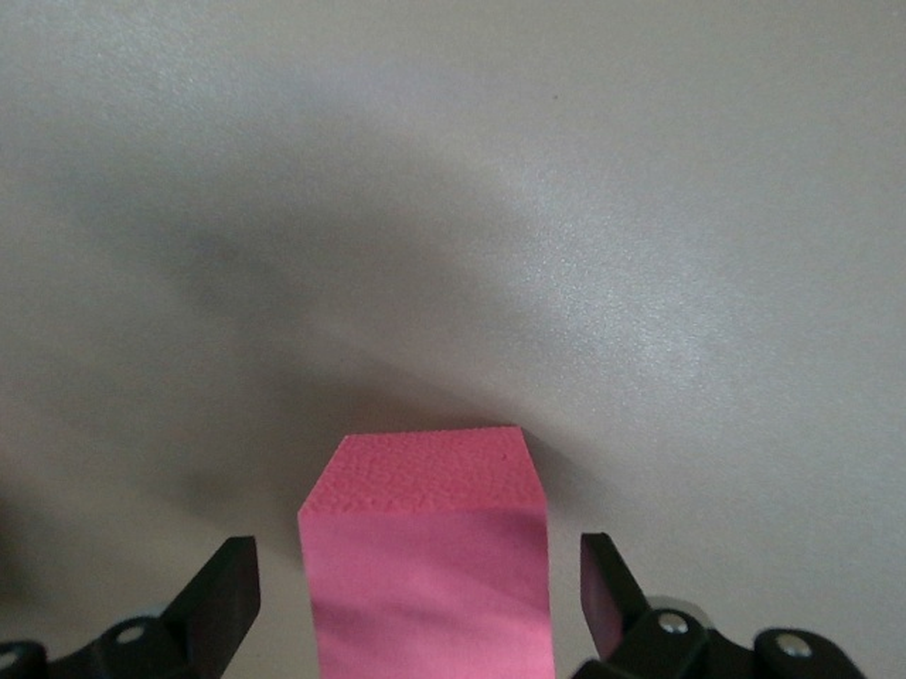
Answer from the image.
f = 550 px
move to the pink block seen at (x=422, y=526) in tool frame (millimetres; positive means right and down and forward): (+3, -22, -36)
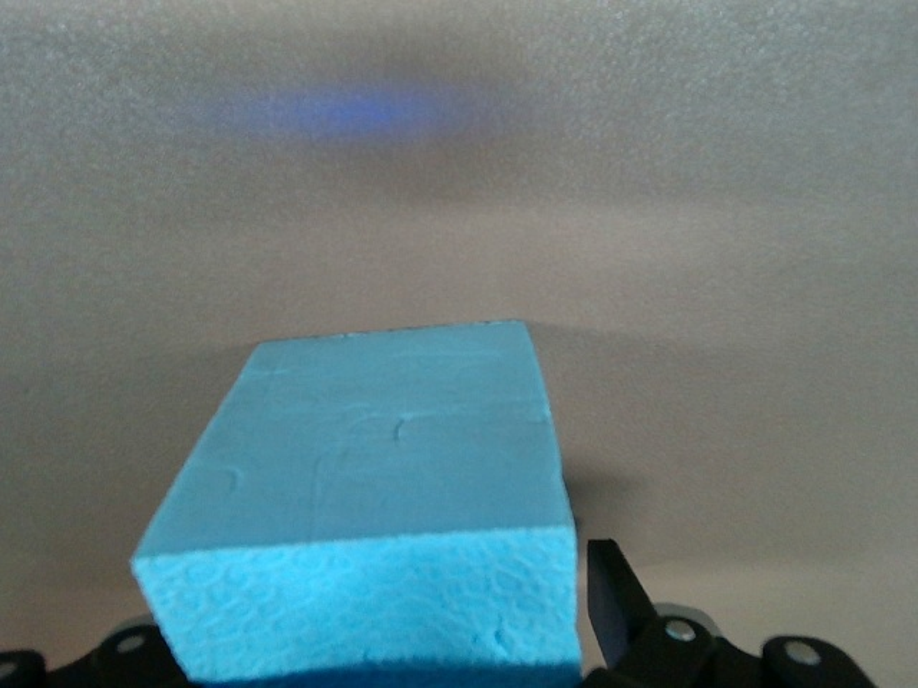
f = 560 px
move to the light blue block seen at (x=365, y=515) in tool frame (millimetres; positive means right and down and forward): (-3, -47, -85)
